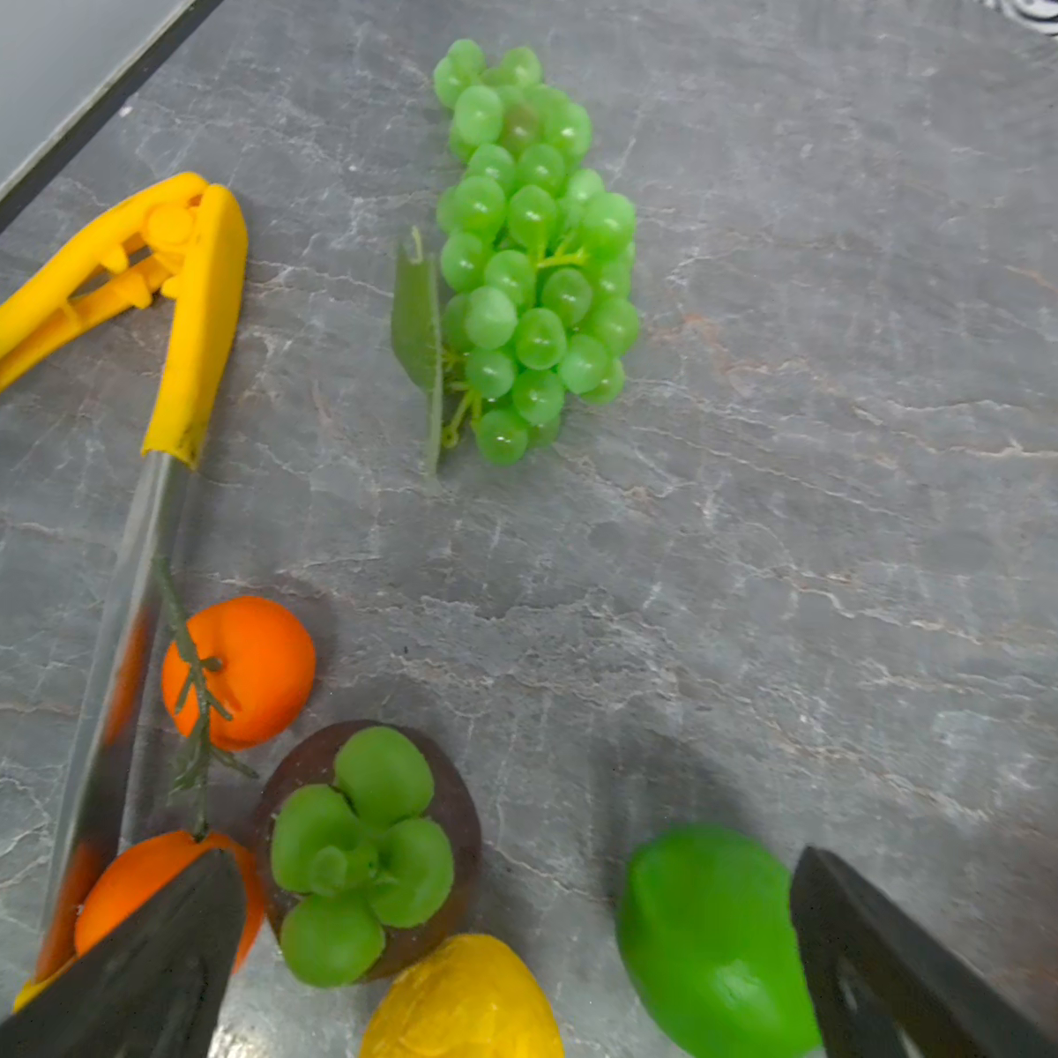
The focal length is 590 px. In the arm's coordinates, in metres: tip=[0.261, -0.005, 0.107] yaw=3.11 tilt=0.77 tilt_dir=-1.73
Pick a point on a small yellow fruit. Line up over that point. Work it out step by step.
Small yellow fruit: pixel (465, 998)
Where the gripper would land: (481, 820)
Gap right in the picture ~ -0.004 m
Gap up in the picture ~ -0.037 m
Picture right, in the arm's axes = (cos(yaw), sin(yaw)) = (cos(3.11), sin(3.11)) = (-1.000, 0.032)
Picture up, in the arm's axes = (-sin(yaw), cos(yaw)) = (-0.032, -1.000)
Move = gap right * picture right + gap up * picture up = -0.004 * (-1.000, 0.032) + (-0.037) * (-0.032, -1.000) = (0.005, 0.037) m
Goal = tip + move = (0.261, -0.005) + (0.005, 0.037) = (0.266, 0.032) m
Distance to move = sqrt(0.005**2 + 0.037**2) = 0.037 m
Lined up to begin with (within 0.02 m)? 0.037 >= 0.02, so no
